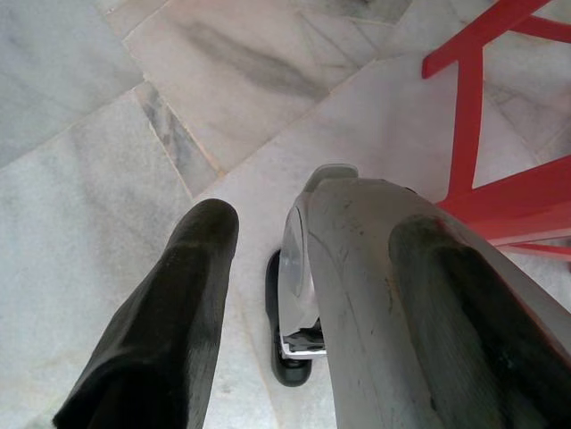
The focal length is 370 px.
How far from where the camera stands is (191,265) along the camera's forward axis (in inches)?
2.68

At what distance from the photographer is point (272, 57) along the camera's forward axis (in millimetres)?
608

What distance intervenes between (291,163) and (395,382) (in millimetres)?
517

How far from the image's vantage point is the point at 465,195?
0.458m

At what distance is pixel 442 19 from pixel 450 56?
13.6cm

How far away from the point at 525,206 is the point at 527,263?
31.6 cm

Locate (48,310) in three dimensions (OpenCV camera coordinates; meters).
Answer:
(-0.356, 0.142, 0.544)

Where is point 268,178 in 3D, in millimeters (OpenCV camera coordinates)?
(-28, -59, 587)

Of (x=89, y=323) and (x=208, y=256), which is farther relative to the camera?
(x=89, y=323)

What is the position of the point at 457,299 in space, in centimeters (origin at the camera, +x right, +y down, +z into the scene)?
(3.2, 1.6, 6.7)

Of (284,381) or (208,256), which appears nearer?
(208,256)

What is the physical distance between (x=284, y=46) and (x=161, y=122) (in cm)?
24.0

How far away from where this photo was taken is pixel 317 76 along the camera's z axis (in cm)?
61.1

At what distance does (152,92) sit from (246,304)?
37.2 cm

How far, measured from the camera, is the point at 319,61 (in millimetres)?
614

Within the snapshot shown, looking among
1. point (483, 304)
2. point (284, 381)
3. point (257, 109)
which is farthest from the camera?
point (257, 109)

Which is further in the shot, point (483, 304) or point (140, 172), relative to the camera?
point (140, 172)

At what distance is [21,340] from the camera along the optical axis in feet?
1.760

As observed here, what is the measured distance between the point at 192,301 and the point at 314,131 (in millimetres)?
563

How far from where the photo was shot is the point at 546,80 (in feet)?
2.123

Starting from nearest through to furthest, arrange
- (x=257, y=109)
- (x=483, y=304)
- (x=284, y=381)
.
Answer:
(x=483, y=304) < (x=284, y=381) < (x=257, y=109)

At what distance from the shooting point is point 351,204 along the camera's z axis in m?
0.170

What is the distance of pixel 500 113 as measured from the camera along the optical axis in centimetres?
63.2
